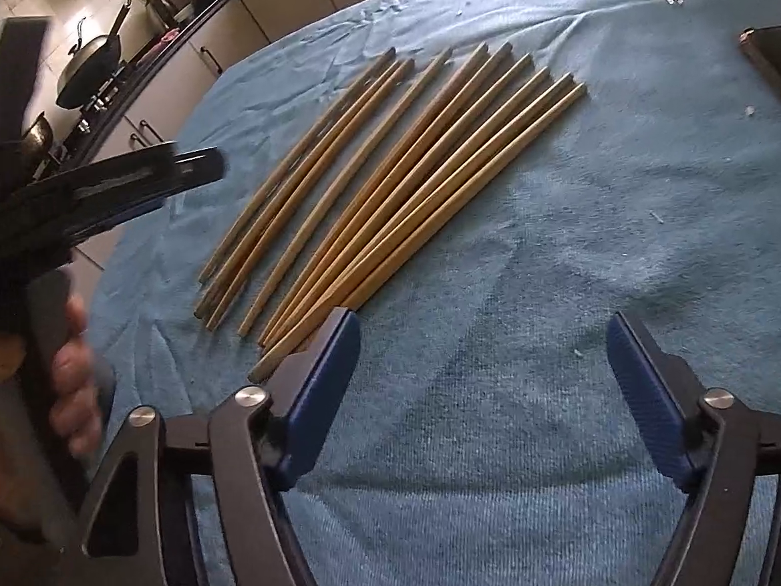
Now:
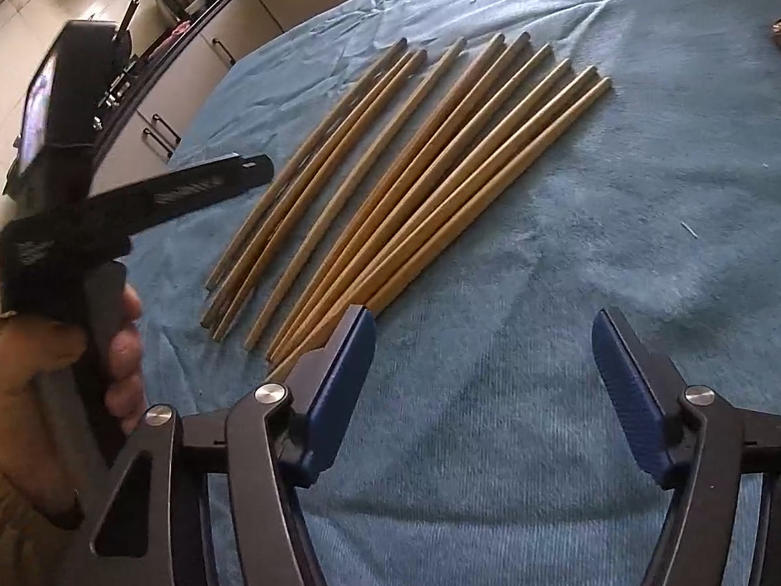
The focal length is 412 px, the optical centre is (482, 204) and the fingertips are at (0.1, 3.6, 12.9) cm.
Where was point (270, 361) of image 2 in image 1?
[263, 346]
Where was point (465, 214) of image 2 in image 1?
[449, 207]
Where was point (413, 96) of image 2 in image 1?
[401, 101]
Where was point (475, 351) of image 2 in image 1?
[459, 328]
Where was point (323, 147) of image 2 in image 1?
[315, 148]
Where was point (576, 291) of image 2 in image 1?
[552, 273]
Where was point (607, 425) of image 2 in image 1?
[584, 394]
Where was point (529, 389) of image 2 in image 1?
[509, 362]
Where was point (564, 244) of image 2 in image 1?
[541, 232]
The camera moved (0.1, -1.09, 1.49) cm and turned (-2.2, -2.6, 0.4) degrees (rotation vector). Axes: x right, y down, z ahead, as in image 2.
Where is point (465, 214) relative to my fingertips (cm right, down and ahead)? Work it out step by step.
Same point in image 1: (449, 207)
Lens distortion: small
Corrected for the turn = (449, 207) rotated by (2.2, 2.6, -0.4) degrees = (468, 191)
Disparity in y = 191 − 214 = -23 px
Pixels from centre = 191 − 204 = -13 px
Depth = (focal length × move down − pixels from centre × move ahead) ÷ disparity = (412 × (-1.09) − (-13) × 1.49) ÷ (-23) = (-449.08 − (-19.37)) ÷ (-23) = -429.71 ÷ (-23) = 18.7 cm
Right of the camera = (x − centre x) × depth ÷ focal length = (465 − 482) × 18.7 ÷ 412 = -0.8 cm
Down from the camera = (y − centre y) × depth ÷ focal length = (214 − 204) × 18.7 ÷ 412 = 0.5 cm
Offset = (right, down, depth) − fingertips = (-0.8, 0.5, 18.7) − (0.1, 3.6, 12.9) = (-0.9, -3.1, 5.8) cm
Would the fingertips close on that exact spot? no
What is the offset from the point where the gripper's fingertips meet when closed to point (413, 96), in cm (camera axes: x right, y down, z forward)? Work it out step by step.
Same point in image 1: (401, 101)
Lens distortion: small
Corrected for the turn = (401, 101) rotated by (2.2, 2.6, -0.4) degrees = (419, 85)
Disparity in y = 85 − 96 = -11 px
Pixels from centre = 85 − 204 = -119 px
Depth = (focal length × move down − pixels from centre × move ahead) ÷ disparity = (412 × (-1.09) − (-119) × 1.49) ÷ (-11) = (-449.08 − (-177.31)) ÷ (-11) = -271.77 ÷ (-11) = 24.7 cm
Right of the camera ≈ -4.3 cm
Down from the camera ≈ -6.7 cm
Offset = (right, down, depth) − fingertips = (-4.3, -6.7, 24.7) − (0.1, 3.6, 12.9) = (-4.4, -10.3, 11.8) cm
Would the fingertips close on that exact spot? no
